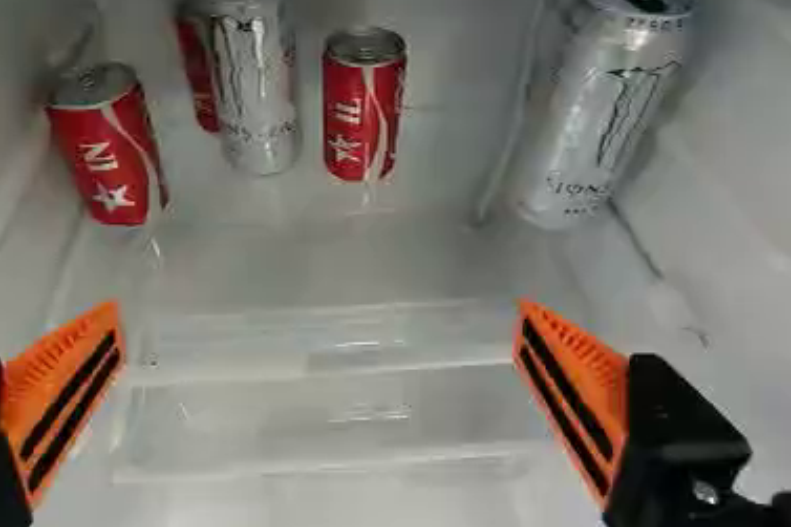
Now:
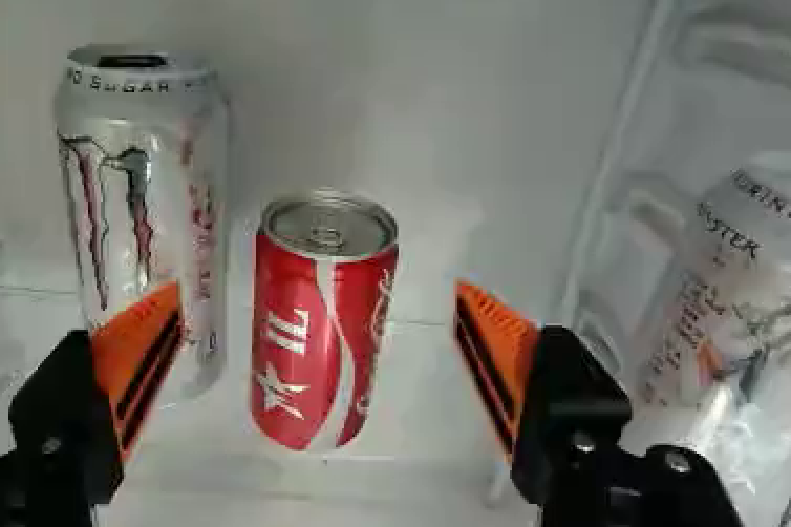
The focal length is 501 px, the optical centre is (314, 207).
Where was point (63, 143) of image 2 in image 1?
[210, 20]
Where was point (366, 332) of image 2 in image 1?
[392, 107]
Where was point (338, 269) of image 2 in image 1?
[375, 71]
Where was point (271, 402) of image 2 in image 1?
[340, 156]
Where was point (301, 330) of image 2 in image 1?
[356, 110]
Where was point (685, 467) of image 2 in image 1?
on the gripper
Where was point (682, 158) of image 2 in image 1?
out of view
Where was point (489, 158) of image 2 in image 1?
out of view
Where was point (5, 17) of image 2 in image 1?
out of view
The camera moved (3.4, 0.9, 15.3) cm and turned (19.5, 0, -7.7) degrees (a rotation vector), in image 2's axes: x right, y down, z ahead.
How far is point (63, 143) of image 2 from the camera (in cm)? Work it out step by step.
Match in image 1: (210, 20)
Lens distortion: small
Without the rotation = (210, 20) rotated by (-19.5, 0, 7.7) degrees = (230, 187)
Parallax in x = 230 − 63 = 167 px
Pixels from centre = 230 − 314 = -84 px
Depth = (focal length × move right − pixels from centre × move ahead) / parallax = (501 × 3.4 − (-84) × 15.3) / 167 = (1703.4 − (-1285.2)) / 167 = 2988.6 / 167 = 17.9 cm
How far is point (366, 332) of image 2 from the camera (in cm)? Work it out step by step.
Match in image 1: (392, 107)
Lens distortion: small
Without the rotation = (392, 107) rotated by (-19.5, 0, 7.7) degrees = (393, 290)
Parallax in y = 290 − 332 = -42 px
Pixels from centre = 290 − 207 = 83 px
Depth = (focal length × move down − pixels from centre × move ahead) / parallax = (501 × 0.9 − 83 × 15.3) / (-42) = (450.9 − 1269.9) / (-42) = -819 / (-42) = 19.5 cm
